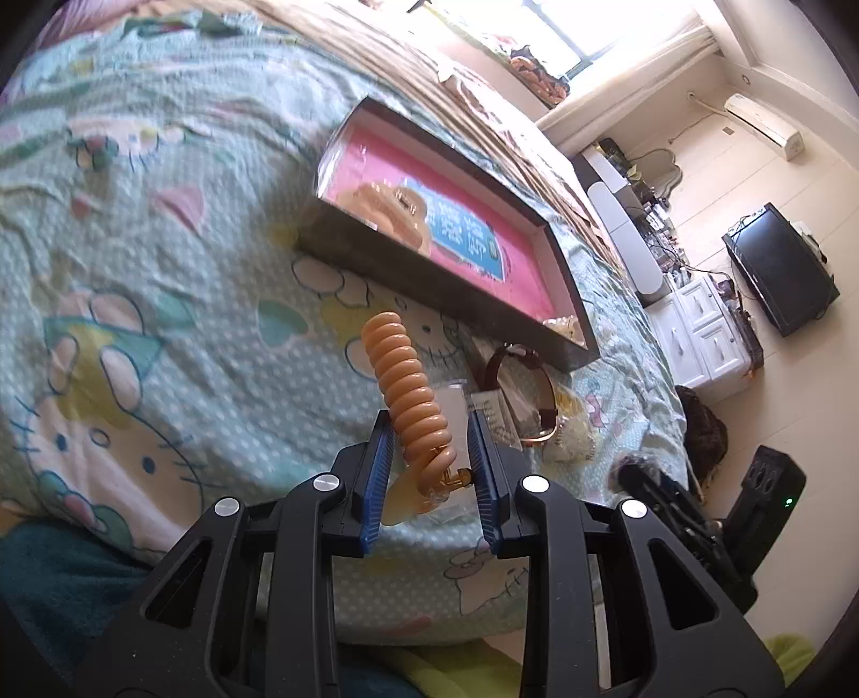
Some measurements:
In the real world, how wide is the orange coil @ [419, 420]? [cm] 1.7 cm
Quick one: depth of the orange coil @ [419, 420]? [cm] 10.7 cm
